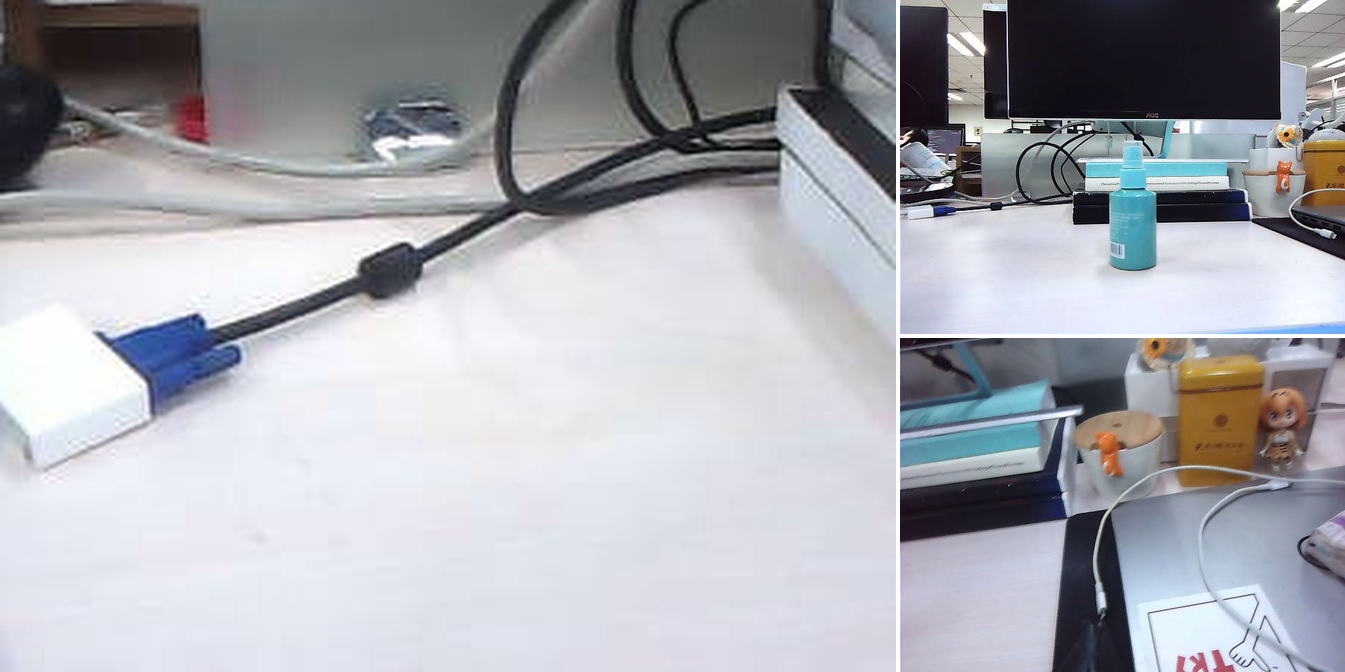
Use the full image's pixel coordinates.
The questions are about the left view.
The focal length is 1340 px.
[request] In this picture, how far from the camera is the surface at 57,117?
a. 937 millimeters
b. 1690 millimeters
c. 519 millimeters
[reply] c
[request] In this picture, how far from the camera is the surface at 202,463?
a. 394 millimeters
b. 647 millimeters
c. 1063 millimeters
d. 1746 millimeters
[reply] a
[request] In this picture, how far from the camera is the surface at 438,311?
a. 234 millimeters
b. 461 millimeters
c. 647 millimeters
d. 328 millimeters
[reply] b
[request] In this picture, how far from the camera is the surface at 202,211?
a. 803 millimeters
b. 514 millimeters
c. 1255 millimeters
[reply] b
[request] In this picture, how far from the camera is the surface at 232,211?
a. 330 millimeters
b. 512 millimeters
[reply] b
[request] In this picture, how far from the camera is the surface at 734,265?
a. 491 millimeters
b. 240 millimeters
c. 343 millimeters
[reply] a
